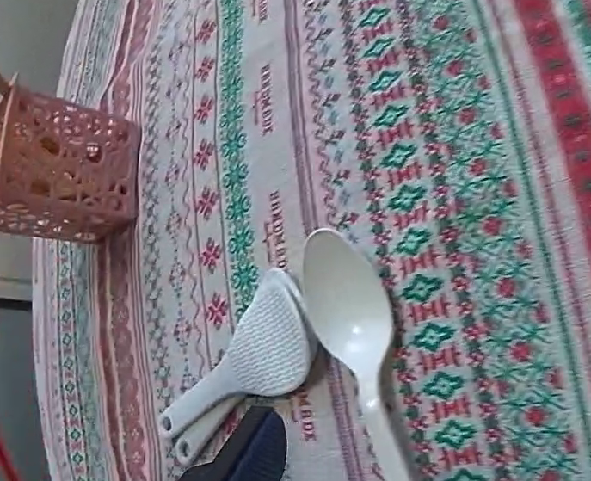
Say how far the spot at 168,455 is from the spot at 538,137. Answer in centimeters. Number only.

25.7

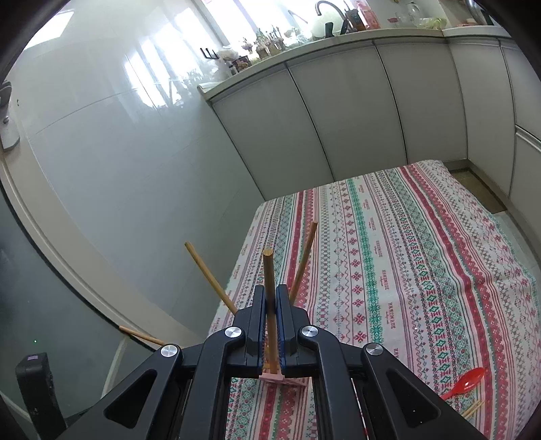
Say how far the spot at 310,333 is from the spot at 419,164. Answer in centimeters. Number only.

62.0

